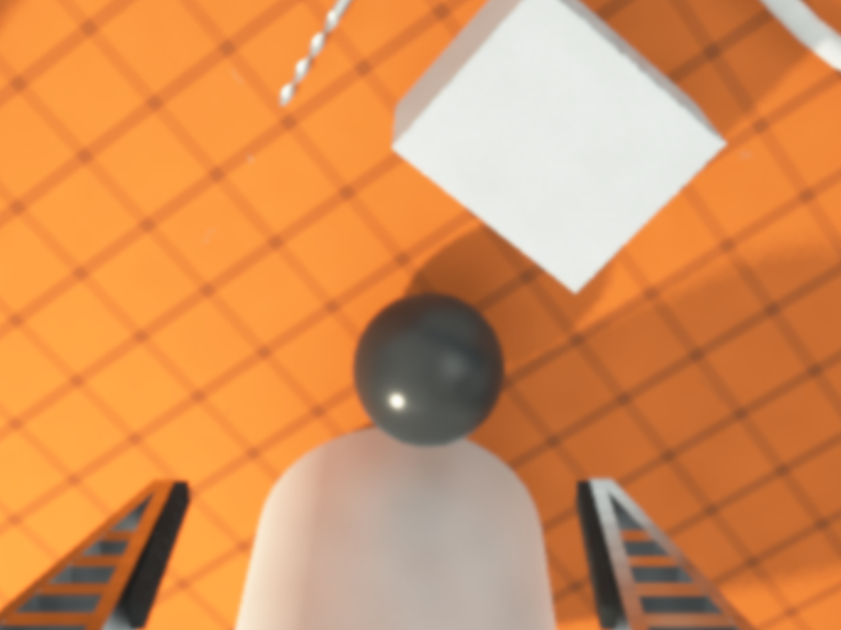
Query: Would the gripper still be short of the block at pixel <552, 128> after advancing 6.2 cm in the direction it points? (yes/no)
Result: Yes.
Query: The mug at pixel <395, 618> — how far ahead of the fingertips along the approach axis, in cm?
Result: 4.3
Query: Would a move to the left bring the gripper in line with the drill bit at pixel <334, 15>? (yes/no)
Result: Yes.
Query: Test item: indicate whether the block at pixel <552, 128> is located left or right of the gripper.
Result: right
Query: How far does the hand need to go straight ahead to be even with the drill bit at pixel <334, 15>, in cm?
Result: 11.0
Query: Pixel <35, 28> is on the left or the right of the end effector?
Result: left
